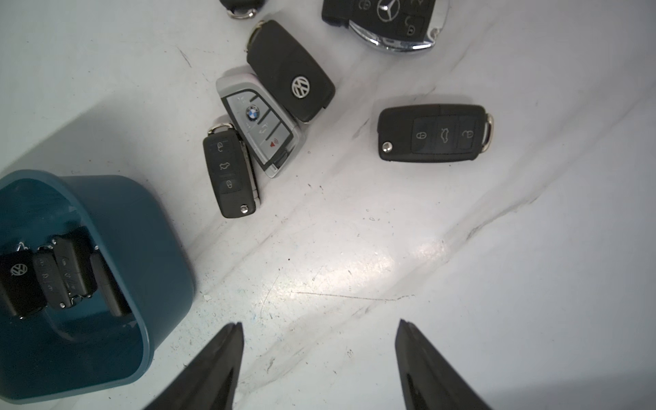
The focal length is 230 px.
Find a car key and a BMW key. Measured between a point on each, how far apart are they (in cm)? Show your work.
Car key: pixel (434, 133), depth: about 14.1 cm
BMW key: pixel (270, 130), depth: about 16.4 cm
Offset across the image: about 10.6 cm
Depth offset = 16.4 - 14.1 = 2.3 cm
Total distance = sqrt(offset across the image^2 + depth offset^2) = sqrt(10.6^2 + 2.3^2) = 10.8 cm
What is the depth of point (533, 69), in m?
0.139
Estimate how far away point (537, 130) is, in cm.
14.5
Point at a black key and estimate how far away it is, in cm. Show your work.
Location: (226, 152)
Edges: (209, 176), (251, 165)
Apparent size = sqrt((251 - 209)^2 + (176 - 165)^2) = 43 px
Real size: about 3.3 cm
Distance = focal length * real size / apparent size = 230 * 3.3 / 43 = 17.7 cm
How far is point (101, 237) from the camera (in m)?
0.150
